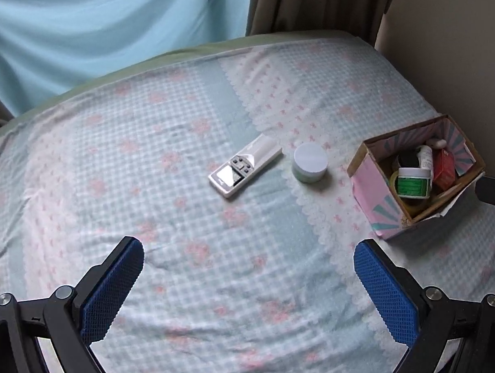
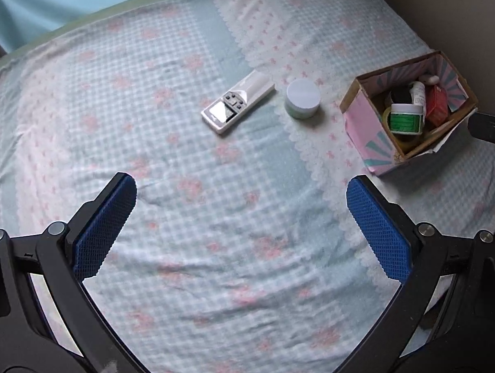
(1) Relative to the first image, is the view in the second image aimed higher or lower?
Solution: Lower
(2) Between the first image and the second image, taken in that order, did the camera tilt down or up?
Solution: Down
